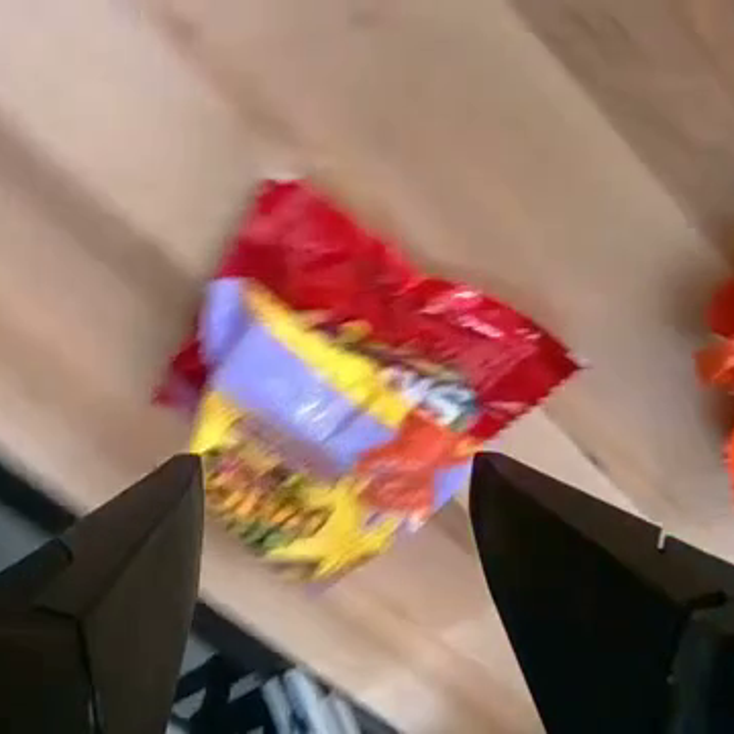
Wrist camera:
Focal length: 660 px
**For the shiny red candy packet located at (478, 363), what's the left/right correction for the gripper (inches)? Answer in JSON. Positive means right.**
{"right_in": 1.3}

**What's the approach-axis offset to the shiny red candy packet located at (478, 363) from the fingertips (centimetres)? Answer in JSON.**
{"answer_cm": 4.5}

